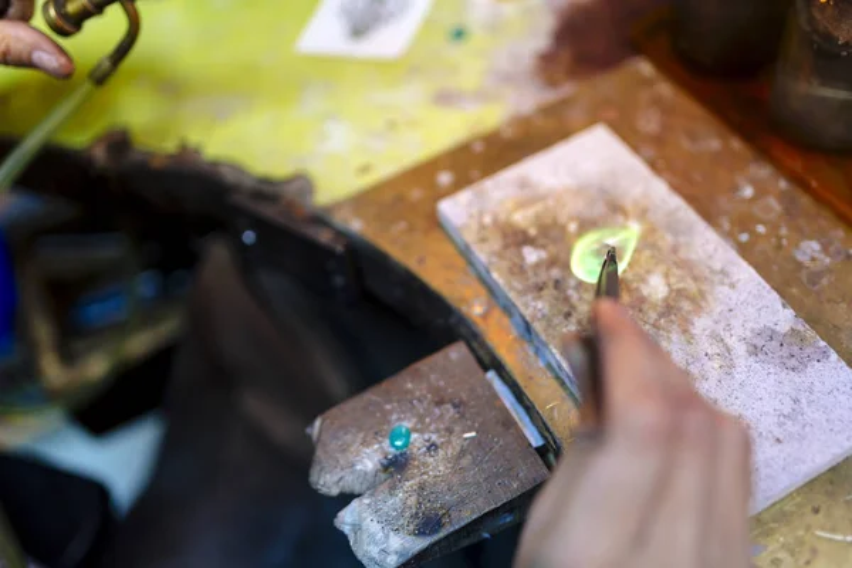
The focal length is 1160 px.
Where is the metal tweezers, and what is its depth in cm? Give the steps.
Location: (592, 352)
Edges: (584, 429), (609, 247)
Apparent size = √((609 - 584)² + (429 - 247)²) = 184 px
Physical size ≈ 7.5 cm
Depth = focal length × physical size / apparent size = 1160 × 7.5 / 184 = 47.3 cm
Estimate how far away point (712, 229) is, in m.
0.642
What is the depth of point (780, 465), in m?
0.552
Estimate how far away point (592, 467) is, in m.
0.445
